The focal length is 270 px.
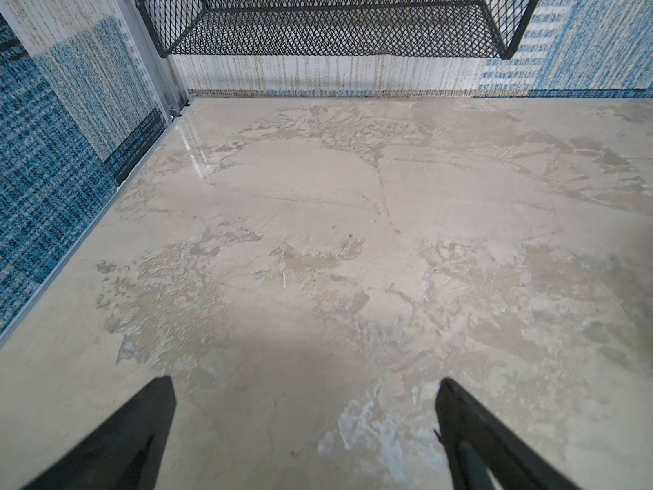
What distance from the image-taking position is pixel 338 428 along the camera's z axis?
5.94 inches

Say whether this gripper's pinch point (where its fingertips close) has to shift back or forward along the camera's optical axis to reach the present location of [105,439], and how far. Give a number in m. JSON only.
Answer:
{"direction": "back", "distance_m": 0.031}

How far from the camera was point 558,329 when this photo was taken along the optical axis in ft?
0.60

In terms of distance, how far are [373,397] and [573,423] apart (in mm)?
101

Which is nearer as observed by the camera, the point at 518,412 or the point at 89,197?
the point at 518,412

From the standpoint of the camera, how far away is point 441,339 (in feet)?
0.59

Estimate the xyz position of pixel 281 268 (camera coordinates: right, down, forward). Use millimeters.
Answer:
(-36, 17, 211)

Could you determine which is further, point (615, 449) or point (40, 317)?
point (40, 317)

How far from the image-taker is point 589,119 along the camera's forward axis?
0.32 meters

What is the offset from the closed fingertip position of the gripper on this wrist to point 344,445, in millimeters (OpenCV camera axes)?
(17, 49, 52)

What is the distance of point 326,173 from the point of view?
0.911 ft

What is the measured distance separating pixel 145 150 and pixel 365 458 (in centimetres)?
43.6

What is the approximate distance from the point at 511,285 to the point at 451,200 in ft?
0.27

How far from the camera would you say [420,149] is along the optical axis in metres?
0.30

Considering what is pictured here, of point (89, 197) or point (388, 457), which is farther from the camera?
point (89, 197)

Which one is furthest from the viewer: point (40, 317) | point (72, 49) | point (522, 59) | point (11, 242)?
point (522, 59)

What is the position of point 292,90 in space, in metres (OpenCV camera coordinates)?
(-0.050, -0.210, 0.389)

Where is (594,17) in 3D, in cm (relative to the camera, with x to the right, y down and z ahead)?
(30.0, -23.9, 32.9)

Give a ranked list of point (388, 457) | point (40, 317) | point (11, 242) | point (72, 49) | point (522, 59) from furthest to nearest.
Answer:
point (522, 59) > point (72, 49) > point (11, 242) > point (40, 317) > point (388, 457)

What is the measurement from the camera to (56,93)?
252mm

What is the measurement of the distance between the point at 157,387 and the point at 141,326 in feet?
0.41

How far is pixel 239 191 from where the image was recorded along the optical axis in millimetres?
263

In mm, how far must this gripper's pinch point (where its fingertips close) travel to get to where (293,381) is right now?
75

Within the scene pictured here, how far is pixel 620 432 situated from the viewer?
154 mm

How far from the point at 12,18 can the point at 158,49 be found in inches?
4.45

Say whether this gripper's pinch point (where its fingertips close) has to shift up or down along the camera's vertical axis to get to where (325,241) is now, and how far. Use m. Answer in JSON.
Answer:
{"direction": "up", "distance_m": 0.052}

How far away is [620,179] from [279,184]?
12.08 inches
